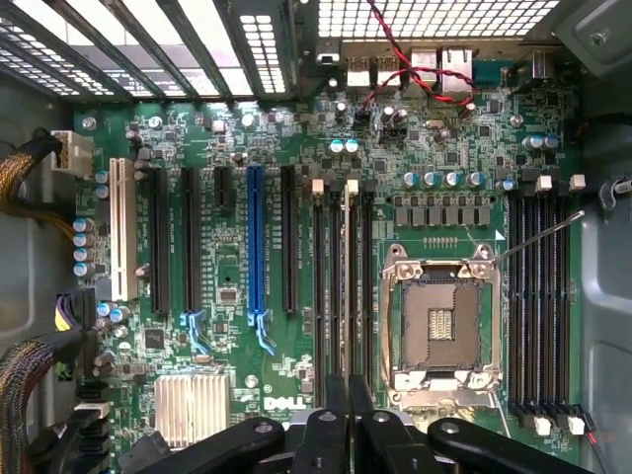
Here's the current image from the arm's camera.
Input: Range to the ram at pixel x=343, y=286?
Output: 0.245 metres
Input: If I'm looking through this camera, how far away is point x=151, y=318?
Output: 0.247 metres
Input: What depth does the camera see the CPU socket at pixel x=438, y=320 at?
Output: 0.247 metres
Input: What's the depth to point x=472, y=269?
Output: 0.244 metres
Input: What's the depth of point x=310, y=181 in this frame?
Output: 0.246 metres
Input: Tell me the distance between the camera and point x=314, y=228.
Output: 0.245 metres
